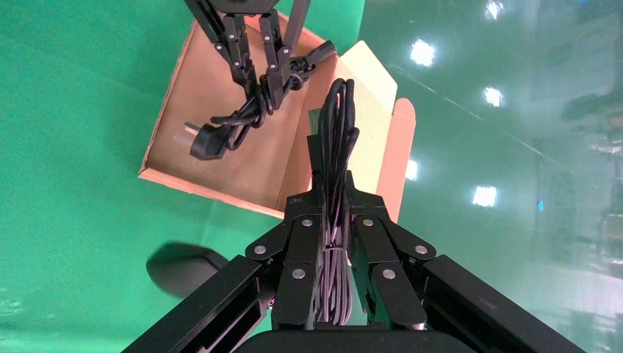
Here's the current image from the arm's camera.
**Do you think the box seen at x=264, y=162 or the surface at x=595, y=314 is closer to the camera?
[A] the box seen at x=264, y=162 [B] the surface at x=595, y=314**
A

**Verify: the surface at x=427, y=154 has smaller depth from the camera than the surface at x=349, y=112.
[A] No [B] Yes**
A

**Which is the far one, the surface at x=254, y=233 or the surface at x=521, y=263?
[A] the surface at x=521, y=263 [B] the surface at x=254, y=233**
A

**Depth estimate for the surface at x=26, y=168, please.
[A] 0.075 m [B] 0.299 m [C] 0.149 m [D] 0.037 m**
B

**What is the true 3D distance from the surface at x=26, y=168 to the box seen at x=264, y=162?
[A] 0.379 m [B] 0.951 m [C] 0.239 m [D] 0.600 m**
C

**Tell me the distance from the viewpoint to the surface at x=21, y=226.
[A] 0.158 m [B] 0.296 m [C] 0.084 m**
B

